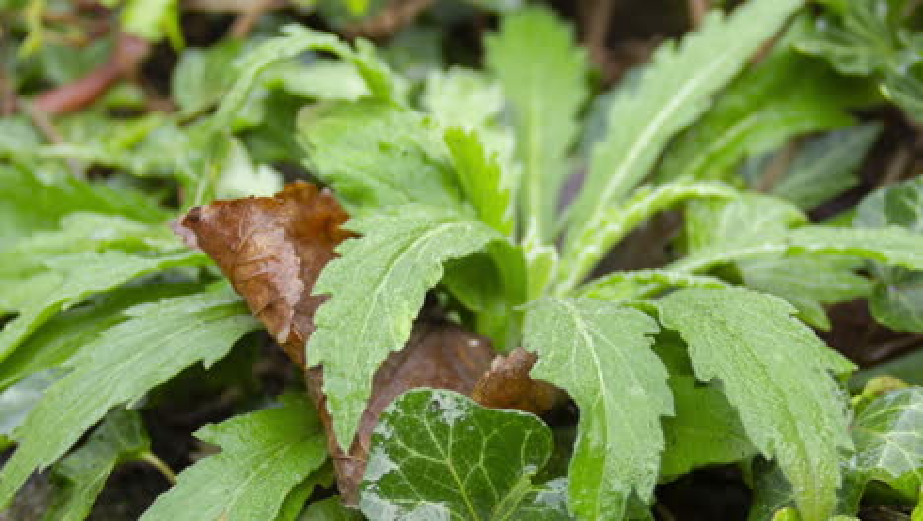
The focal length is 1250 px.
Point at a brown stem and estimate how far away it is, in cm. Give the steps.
Location: (95, 79)
Edges: (42, 111), (148, 44)
Span in pixels = √((148 - 42)² + (111 - 44)²) = 125 px
Physical span ≈ 4.5 cm
Depth = focal length × physical span / span in pixels = 1250 × 4.5 / 125 = 45.0 cm
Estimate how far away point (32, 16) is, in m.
0.448
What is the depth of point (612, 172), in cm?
33.5
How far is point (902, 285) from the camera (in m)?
0.287
